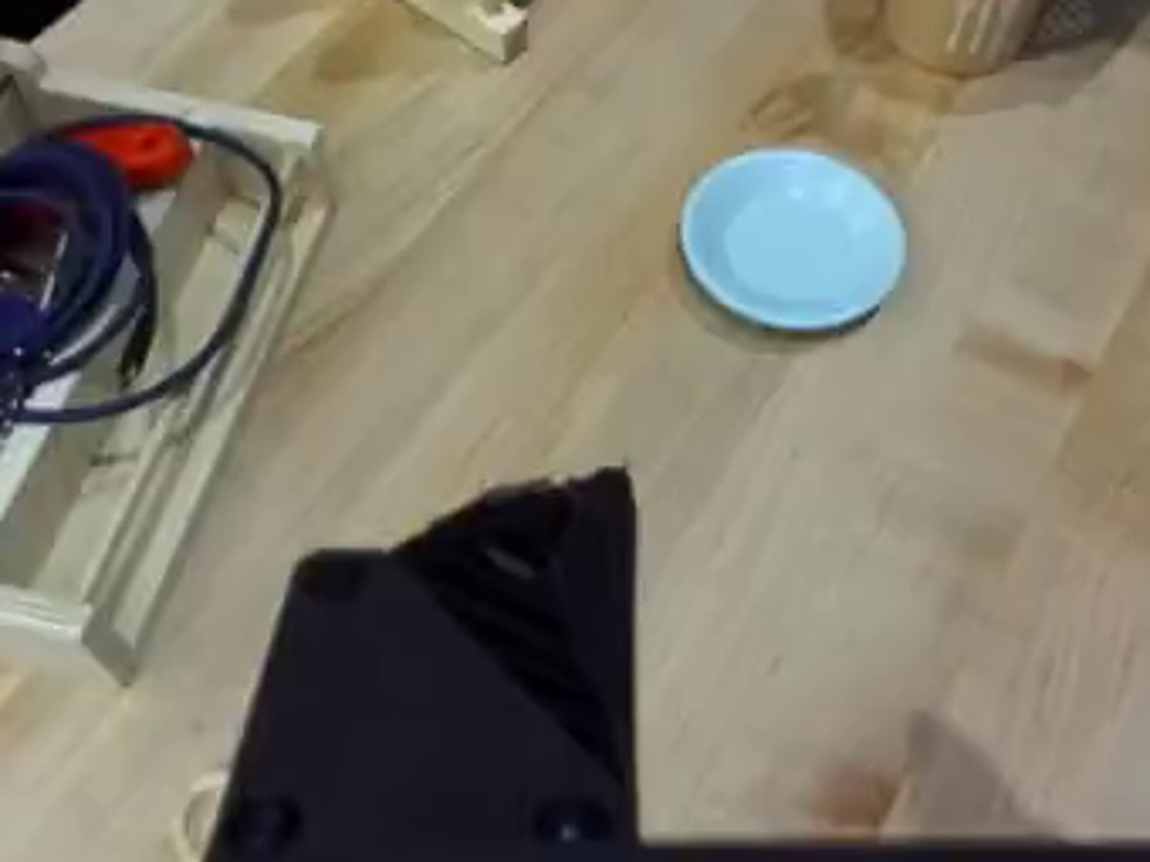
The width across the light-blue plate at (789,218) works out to 79 millimetres.
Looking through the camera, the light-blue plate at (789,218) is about 448 millimetres away.
